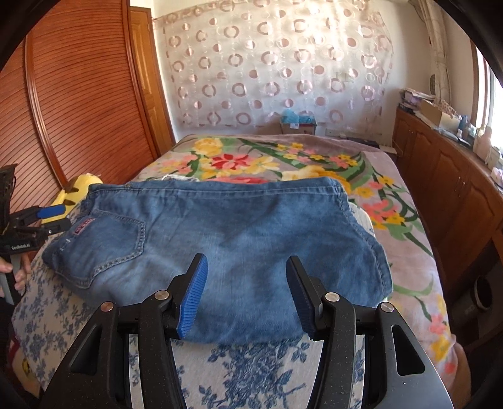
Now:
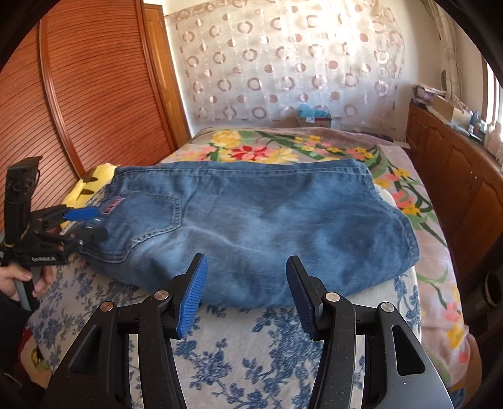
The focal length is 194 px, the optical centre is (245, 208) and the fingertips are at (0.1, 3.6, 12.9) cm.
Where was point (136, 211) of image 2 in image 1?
[102, 236]
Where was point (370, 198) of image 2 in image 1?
[342, 222]
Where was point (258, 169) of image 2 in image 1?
[224, 190]
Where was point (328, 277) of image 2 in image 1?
[280, 318]
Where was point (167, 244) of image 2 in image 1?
[125, 275]
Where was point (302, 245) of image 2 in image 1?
[258, 280]
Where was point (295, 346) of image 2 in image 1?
[249, 378]
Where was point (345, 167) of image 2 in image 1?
[317, 186]
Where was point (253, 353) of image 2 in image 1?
[208, 382]
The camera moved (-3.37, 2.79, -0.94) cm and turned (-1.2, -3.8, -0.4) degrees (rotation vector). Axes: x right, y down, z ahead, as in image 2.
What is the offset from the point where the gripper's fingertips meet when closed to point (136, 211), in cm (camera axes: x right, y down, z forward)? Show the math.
In image 1: (102, 236)
Lens distortion: too large to triangulate
Depth by eye ≈ 22.9 cm
Right of the camera ≈ -14.5 cm
Down from the camera ≈ 0.4 cm
From the fingertips = (right, down, depth) − fingertips = (-14.5, 0.4, 22.9) − (0.1, 3.6, 12.9) = (-14.6, -3.2, 10.0) cm
Between the fingers? no
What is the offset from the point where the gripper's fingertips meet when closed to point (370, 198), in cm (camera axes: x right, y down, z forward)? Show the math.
In image 1: (342, 222)
Lens distortion: too large to triangulate
Depth by eye ≈ 23.8 cm
Right of the camera ≈ 18.0 cm
Down from the camera ≈ -1.4 cm
From the fingertips = (right, down, depth) − fingertips = (18.0, -1.4, 23.8) − (0.1, 3.6, 12.9) = (17.9, -5.0, 10.9) cm
Between the fingers? no
